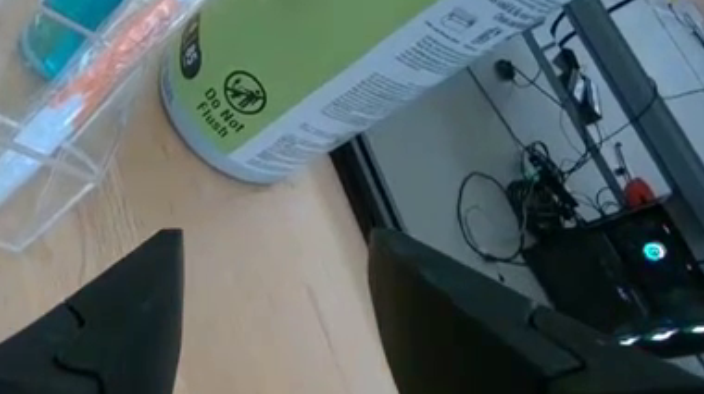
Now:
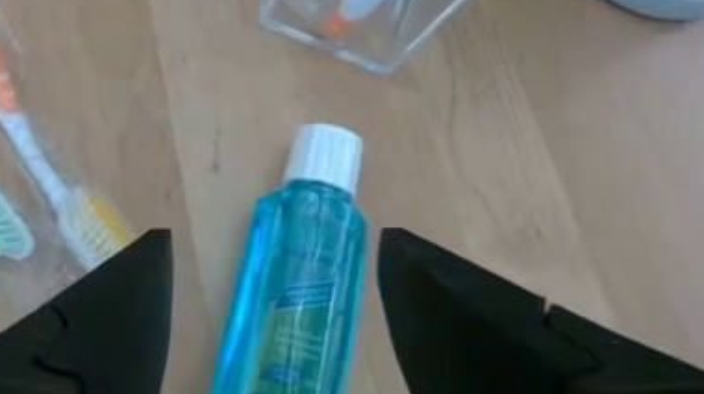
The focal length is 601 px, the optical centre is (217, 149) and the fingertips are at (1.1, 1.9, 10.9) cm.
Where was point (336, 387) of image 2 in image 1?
out of view
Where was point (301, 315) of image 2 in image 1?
out of view
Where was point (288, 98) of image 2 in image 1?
out of view
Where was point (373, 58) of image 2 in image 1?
[7, 238]
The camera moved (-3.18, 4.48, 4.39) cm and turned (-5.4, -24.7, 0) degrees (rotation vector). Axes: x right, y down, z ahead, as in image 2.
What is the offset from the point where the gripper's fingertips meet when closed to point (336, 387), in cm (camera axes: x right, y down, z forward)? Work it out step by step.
Match in image 1: out of view, so can't triangulate
Depth by eye: about 15.8 cm
Right of the camera = (x - centre x) * depth / focal length = (336 - 217) * 15.8 / 601 = 3.1 cm
Down from the camera = (y - centre y) * depth / focal length = (387 - 149) * 15.8 / 601 = 6.3 cm
From the fingertips = (right, down, depth) - fingertips = (3.1, 6.3, 15.8) - (1.1, 1.9, 10.9) = (2.0, 4.4, 4.9) cm
Between the fingers? no
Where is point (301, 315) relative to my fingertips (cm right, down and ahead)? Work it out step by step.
Match in image 1: out of view, so can't triangulate
Depth by eye: about 15.9 cm
Right of the camera = (x - centre x) * depth / focal length = (301 - 217) * 15.9 / 601 = 2.2 cm
Down from the camera = (y - centre y) * depth / focal length = (315 - 149) * 15.9 / 601 = 4.4 cm
From the fingertips = (right, down, depth) - fingertips = (2.2, 4.4, 15.9) - (1.1, 1.9, 10.9) = (1.1, 2.5, 5.0) cm
Between the fingers? no
